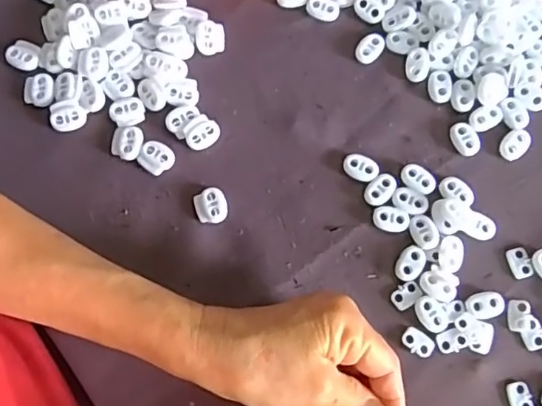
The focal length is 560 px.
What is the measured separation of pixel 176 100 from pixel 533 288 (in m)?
0.25

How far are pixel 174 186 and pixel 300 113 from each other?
0.10 m

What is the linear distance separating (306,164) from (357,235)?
5.6 centimetres

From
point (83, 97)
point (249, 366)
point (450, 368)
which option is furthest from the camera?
point (83, 97)

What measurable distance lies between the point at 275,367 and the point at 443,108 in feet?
0.69

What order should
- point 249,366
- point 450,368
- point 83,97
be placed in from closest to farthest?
point 249,366, point 450,368, point 83,97

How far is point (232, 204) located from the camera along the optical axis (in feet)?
1.15

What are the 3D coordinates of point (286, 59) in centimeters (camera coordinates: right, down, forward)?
(1.0, -9.8, 37.9)

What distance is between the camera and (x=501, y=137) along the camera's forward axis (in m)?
0.36

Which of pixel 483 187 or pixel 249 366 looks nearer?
pixel 249 366

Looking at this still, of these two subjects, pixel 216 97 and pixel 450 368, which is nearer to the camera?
pixel 450 368

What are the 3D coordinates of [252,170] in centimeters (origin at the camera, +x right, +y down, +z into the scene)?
(-1.2, -2.1, 35.7)

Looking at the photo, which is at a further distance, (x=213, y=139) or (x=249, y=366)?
(x=213, y=139)

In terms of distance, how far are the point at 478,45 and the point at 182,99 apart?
0.20m

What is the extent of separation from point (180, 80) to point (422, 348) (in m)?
0.23

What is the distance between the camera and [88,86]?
14.27 inches

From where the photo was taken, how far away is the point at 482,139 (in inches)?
14.30

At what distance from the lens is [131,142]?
1.159 ft

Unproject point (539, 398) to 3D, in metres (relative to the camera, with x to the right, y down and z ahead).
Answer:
(0.156, 0.114, 0.325)

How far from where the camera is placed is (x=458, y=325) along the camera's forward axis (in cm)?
33.2

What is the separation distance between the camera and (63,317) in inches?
10.85

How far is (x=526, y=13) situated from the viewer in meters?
0.38

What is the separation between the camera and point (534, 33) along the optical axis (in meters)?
0.38
